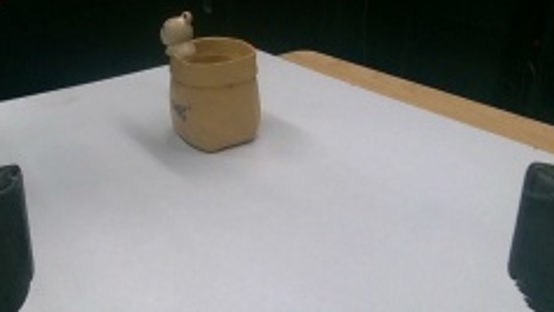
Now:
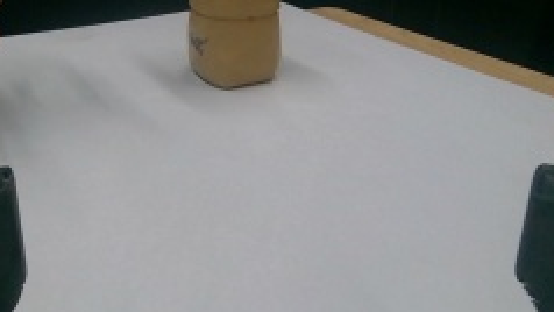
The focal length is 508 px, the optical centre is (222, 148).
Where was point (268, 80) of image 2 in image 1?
[251, 140]
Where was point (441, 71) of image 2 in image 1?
[414, 119]
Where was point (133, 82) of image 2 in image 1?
[119, 150]
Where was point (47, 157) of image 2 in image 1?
[41, 240]
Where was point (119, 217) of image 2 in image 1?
[117, 305]
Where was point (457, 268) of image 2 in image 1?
out of view
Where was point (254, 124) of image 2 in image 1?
[240, 190]
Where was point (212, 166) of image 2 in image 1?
[203, 241]
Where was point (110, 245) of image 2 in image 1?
out of view
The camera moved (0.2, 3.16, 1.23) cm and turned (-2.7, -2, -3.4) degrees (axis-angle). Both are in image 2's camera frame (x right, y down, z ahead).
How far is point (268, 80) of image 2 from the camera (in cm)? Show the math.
Match in image 1: (251, 140)
Lens distortion: small
Corrected for the turn = (251, 140) rotated by (2.7, 2, 3.4) degrees = (270, 118)
Shift in y = 118 - 80 = 38 px
Pixels from centre = 118 - 148 = -30 px
Depth = (focal length * move down - pixels from centre * move ahead) / shift = (508 * 3.16 - (-30) * 1.23) / 38 = (1605.28 - (-36.9)) / 38 = 1642.18 / 38 = 43.2 cm
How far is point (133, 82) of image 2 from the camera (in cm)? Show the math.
Match in image 1: (119, 150)
Lens distortion: small
Corrected for the turn = (119, 150) rotated by (2.7, 2, 3.4) degrees = (138, 121)
Shift in y = 121 - 82 = 39 px
Pixels from centre = 121 - 148 = -27 px
Depth = (focal length * move down - pixels from centre * move ahead) / shift = (508 * 3.16 - (-27) * 1.23) / 39 = (1605.28 - (-33.21)) / 39 = 1638.49 / 39 = 42.0 cm
